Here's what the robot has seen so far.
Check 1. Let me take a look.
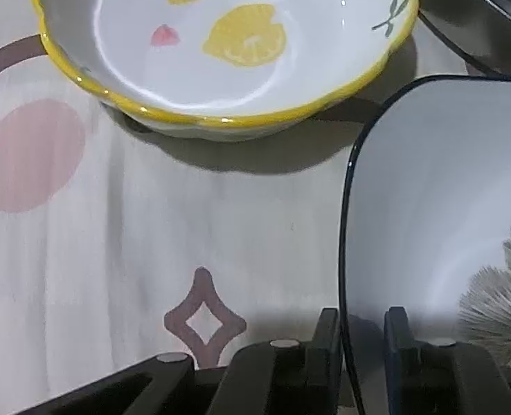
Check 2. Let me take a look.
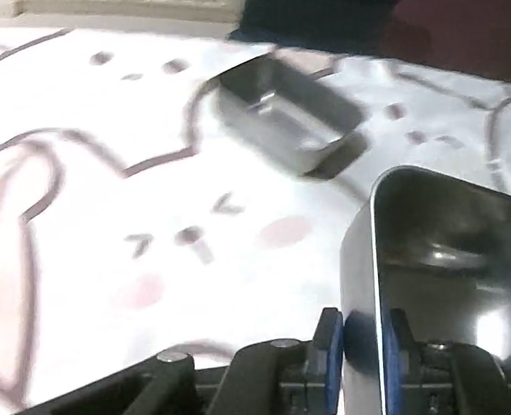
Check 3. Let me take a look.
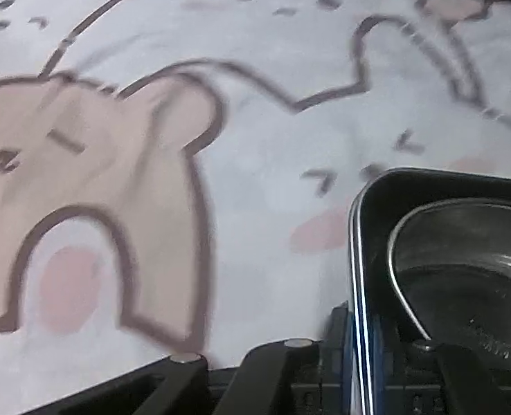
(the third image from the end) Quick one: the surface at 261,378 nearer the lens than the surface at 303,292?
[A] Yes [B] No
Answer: [A] Yes
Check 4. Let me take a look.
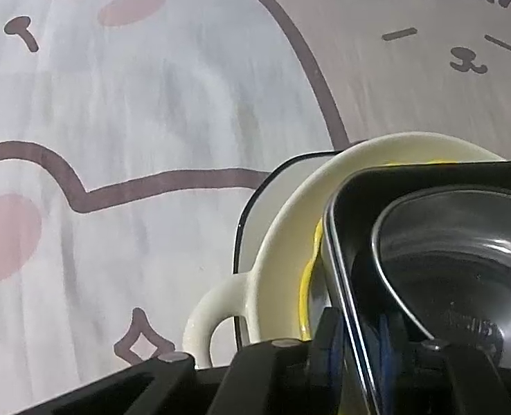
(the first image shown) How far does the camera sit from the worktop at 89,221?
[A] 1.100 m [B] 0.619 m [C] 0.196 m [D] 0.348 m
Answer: [C] 0.196 m
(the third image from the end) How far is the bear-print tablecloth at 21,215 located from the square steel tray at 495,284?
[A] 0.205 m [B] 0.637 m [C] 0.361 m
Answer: [C] 0.361 m
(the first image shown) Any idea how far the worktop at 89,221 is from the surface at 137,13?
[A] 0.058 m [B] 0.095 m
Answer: [B] 0.095 m
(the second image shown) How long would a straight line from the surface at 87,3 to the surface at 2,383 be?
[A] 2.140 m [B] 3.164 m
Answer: [A] 2.140 m
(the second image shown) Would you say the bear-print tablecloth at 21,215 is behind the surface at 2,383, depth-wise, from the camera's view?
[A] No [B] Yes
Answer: [B] Yes
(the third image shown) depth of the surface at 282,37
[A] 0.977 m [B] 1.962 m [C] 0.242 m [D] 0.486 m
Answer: [D] 0.486 m
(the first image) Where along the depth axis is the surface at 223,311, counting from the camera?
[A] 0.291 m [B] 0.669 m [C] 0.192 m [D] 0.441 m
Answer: [C] 0.192 m
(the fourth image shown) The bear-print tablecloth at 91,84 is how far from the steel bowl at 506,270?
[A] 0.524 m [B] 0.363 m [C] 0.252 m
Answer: [C] 0.252 m
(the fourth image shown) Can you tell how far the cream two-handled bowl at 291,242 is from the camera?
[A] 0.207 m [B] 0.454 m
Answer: [A] 0.207 m
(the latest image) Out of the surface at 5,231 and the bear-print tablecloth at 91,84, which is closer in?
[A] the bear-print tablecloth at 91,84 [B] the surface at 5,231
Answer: [B] the surface at 5,231
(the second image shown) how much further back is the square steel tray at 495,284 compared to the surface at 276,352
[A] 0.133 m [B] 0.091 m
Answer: [B] 0.091 m
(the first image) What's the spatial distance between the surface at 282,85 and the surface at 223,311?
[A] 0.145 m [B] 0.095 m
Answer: [B] 0.095 m
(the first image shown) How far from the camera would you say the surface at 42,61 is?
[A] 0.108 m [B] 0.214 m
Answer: [B] 0.214 m
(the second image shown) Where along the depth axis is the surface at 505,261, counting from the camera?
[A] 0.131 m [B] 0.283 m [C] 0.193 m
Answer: [C] 0.193 m
